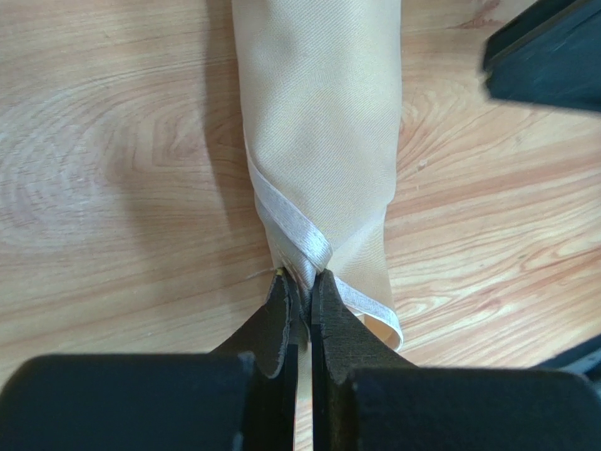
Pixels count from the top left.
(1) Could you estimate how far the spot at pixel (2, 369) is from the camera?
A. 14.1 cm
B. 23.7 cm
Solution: A.
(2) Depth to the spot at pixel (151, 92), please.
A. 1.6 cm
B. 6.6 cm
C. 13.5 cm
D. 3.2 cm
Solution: C.
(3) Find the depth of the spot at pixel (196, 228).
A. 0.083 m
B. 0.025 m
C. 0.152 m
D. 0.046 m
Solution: C.
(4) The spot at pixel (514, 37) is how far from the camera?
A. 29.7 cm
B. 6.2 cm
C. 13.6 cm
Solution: C.
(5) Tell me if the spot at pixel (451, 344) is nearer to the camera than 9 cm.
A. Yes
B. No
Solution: B.
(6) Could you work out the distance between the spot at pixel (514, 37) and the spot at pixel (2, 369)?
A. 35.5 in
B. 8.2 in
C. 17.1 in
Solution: B.
